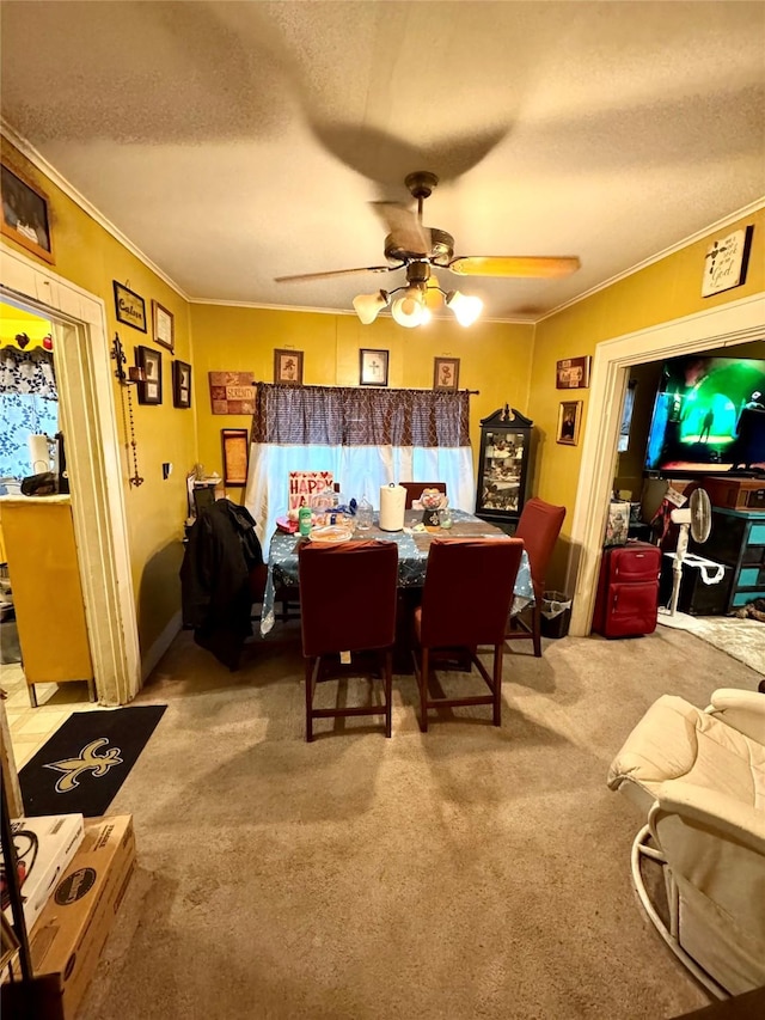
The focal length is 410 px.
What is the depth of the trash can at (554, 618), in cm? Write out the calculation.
Endpoints: (557, 591), (554, 639)
Actual size ≈ 35.0 cm
Size in pixels = √((557 - 554)² + (639 - 591)²) = 48 px
Distance from the camera = focal length · actual size / size in pixels = 410 · 35.0 / 48 = 299.0 cm
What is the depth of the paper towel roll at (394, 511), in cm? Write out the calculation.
Endpoints: (393, 483), (390, 532)
Actual size ≈ 30.5 cm
Size in pixels = √((393 - 390)² + (532 - 483)²) = 49 px
Distance from the camera = focal length · actual size / size in pixels = 410 · 30.5 / 49 = 255.2 cm
